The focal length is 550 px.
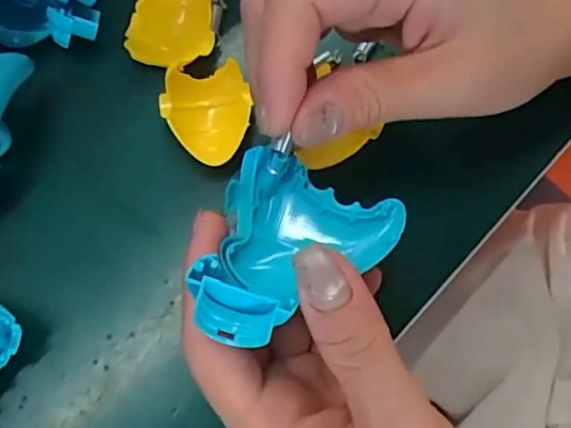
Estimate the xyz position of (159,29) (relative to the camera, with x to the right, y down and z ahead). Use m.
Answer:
(-0.058, -0.085, 0.252)

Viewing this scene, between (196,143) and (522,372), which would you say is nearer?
(196,143)

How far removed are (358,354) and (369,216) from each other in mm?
52

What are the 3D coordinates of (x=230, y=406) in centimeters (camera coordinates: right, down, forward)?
(-1.6, 5.6, 16.1)

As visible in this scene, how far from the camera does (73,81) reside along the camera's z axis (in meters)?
0.25

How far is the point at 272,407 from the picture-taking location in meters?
0.16

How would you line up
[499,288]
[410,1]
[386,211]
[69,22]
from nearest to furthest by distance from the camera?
[410,1]
[386,211]
[69,22]
[499,288]

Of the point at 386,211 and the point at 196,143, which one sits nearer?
the point at 386,211

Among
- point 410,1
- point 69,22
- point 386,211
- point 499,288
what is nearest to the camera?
point 410,1

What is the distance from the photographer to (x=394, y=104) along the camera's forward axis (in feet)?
0.58

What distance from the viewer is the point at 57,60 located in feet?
0.82

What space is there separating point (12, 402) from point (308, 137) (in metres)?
0.16

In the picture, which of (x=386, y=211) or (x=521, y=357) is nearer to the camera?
(x=386, y=211)

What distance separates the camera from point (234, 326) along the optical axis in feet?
0.52

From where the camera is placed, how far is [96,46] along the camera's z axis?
25.2 cm

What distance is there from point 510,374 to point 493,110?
239 mm

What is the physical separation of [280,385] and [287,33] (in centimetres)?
10.5

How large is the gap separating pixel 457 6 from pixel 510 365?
0.885 ft

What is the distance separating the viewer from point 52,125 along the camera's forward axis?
0.25m

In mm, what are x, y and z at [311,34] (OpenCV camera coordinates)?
(7, -51, 157)

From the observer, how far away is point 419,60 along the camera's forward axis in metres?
0.17

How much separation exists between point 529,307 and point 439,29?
0.782ft

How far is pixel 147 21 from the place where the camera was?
25.1cm
